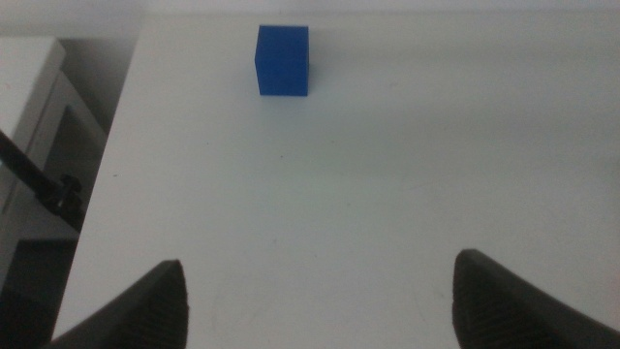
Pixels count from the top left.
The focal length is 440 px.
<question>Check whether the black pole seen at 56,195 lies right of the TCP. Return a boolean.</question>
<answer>False</answer>
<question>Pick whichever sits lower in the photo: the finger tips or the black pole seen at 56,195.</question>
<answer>The finger tips are lower in the photo.</answer>
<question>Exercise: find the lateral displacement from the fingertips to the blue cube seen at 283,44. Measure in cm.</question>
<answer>About 3.0 cm to the left.</answer>
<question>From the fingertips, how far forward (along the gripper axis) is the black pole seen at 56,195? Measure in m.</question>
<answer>0.316 m forward.</answer>
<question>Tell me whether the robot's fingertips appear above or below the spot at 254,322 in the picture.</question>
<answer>The robot's fingertips appear above the spot at 254,322 in the picture.</answer>
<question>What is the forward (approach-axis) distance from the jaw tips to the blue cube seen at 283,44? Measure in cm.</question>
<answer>36.2 cm along the approach axis.</answer>
